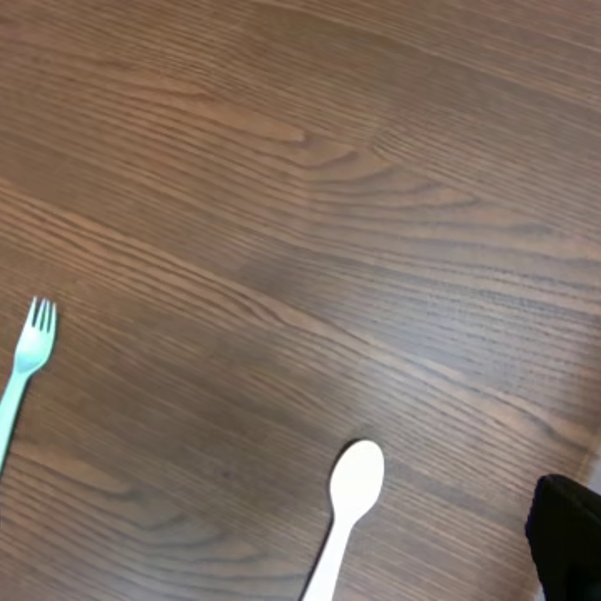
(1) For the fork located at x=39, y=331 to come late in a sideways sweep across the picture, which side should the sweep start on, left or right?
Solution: right
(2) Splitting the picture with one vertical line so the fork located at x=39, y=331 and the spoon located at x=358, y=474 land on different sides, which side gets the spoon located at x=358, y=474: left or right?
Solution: right
